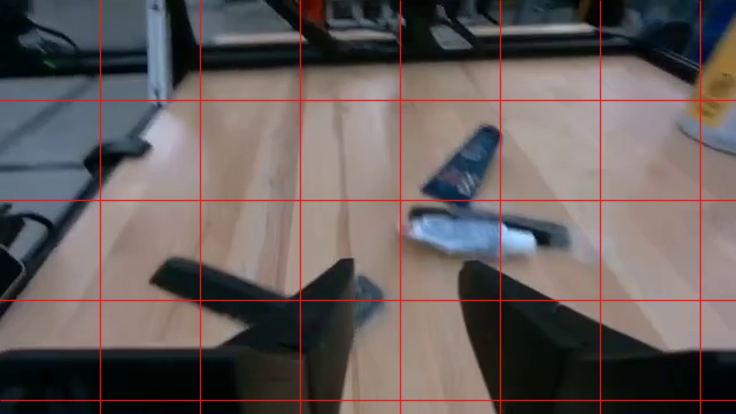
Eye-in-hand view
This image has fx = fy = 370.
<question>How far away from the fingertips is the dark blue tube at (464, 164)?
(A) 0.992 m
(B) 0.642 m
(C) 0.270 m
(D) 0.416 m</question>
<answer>C</answer>
